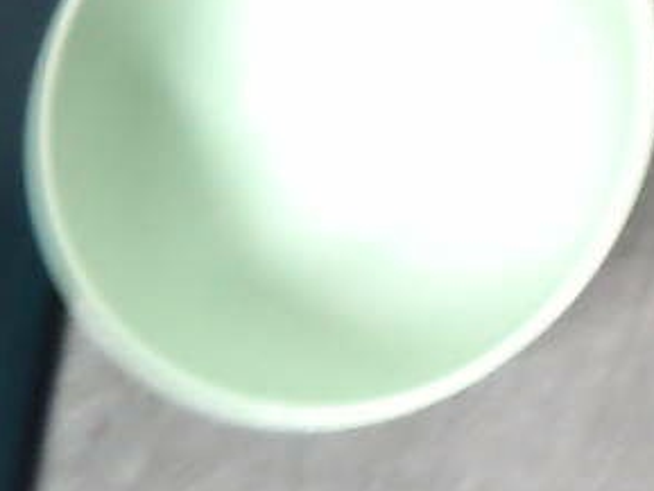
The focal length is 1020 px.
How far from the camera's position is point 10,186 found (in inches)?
12.00

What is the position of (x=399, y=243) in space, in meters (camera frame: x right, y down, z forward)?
(0.019, -0.001, 0.267)

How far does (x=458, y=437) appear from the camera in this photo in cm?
24.8

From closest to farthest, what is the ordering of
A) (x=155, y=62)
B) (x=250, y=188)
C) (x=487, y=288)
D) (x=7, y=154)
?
(x=487, y=288)
(x=155, y=62)
(x=250, y=188)
(x=7, y=154)

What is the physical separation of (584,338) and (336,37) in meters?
0.106

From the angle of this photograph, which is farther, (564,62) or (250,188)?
(250,188)

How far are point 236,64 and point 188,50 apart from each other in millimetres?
14

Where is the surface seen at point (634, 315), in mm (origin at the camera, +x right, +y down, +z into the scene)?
(74, 16, 240)

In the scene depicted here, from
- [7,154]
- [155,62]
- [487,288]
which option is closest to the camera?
[487,288]

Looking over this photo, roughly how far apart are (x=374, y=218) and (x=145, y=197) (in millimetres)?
57

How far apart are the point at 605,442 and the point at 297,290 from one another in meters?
0.089

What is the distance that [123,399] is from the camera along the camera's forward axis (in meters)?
0.282

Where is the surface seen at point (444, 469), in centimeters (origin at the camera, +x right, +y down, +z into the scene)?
(2.8, 5.5, 24.7)

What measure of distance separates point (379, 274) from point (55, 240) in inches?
3.09

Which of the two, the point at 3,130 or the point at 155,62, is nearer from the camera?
the point at 155,62

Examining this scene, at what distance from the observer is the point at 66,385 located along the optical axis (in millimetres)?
288

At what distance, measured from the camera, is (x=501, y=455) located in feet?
0.797

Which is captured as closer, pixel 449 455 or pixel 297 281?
pixel 449 455

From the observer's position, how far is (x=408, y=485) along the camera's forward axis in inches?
9.81

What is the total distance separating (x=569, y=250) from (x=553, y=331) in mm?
40

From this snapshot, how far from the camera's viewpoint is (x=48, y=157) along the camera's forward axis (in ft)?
0.794

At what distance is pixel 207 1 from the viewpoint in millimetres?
266

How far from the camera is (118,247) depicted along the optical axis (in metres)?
0.243
